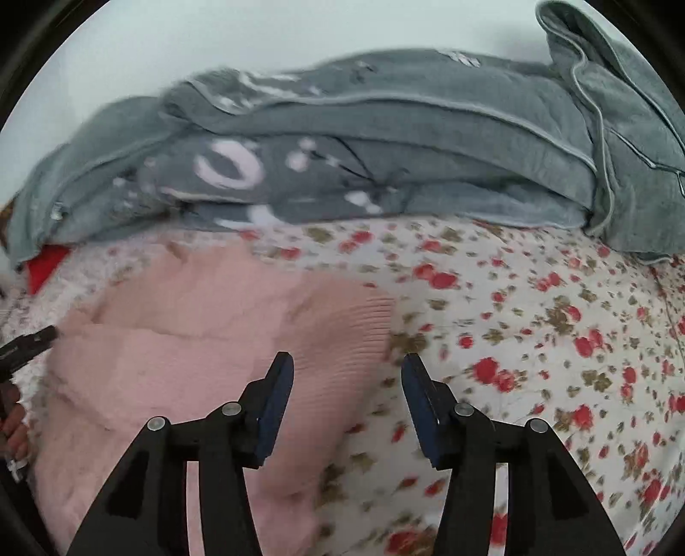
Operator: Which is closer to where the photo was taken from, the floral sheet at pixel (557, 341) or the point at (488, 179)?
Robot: It's the floral sheet at pixel (557, 341).
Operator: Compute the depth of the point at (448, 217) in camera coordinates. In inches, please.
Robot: Maybe 10.3 inches.
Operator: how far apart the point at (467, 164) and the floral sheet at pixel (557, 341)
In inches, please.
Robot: approx 7.5 inches
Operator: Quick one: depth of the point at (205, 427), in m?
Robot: Close to 0.064 metres.
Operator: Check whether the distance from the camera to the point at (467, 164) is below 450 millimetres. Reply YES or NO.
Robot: YES
